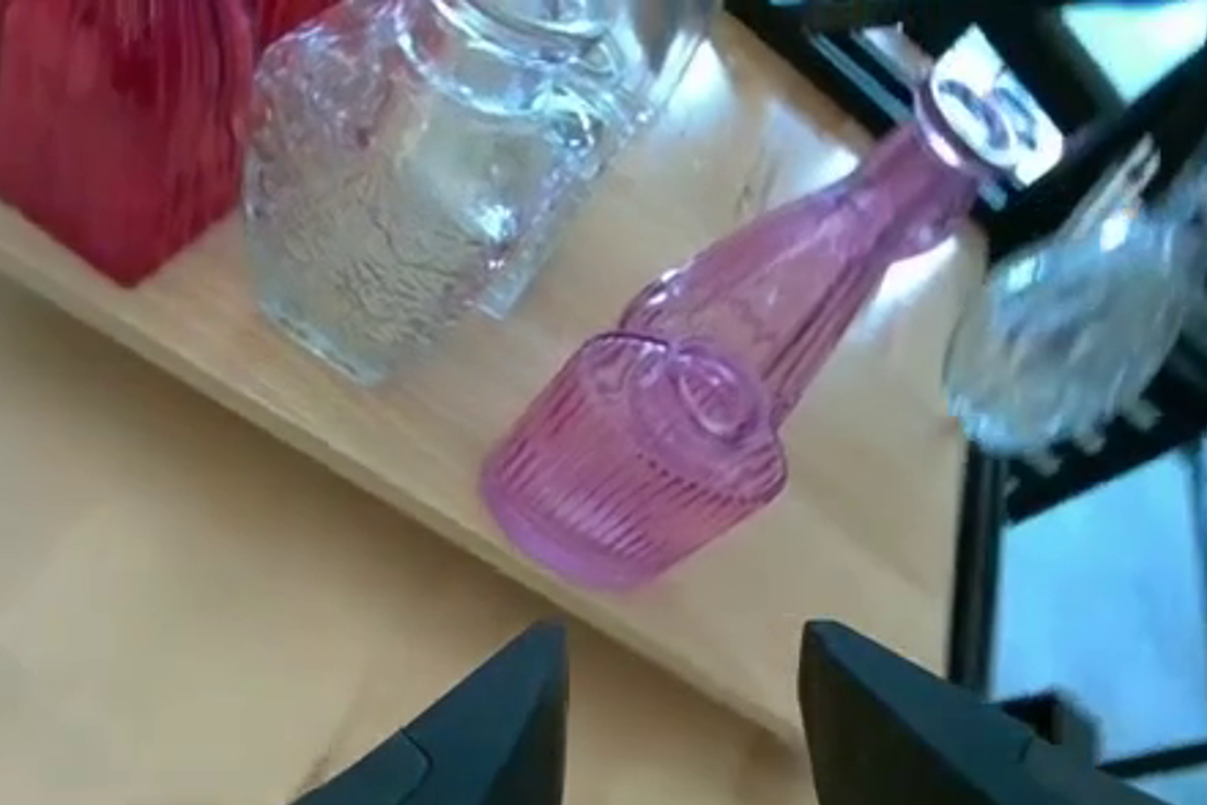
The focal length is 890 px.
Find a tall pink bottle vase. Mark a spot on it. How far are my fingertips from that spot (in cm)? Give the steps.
Where the fingertips would meet: at (681, 657), depth ≈ 11.0 cm
Tall pink bottle vase: at (636, 464), depth ≈ 23.1 cm
Forward = object depth - fingertip depth = 23.1 - 11.0 = 12.1 cm
Right of the fingertips ≈ 0.0 cm
Down from the fingertips ≈ -2.9 cm
Distance = √(forward² + right² + down²) = √(12.1² + 0.0² + (-2.9)²) = 12.4 cm
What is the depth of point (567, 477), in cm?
24.5
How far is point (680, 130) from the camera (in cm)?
50.8
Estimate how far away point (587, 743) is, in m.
0.309
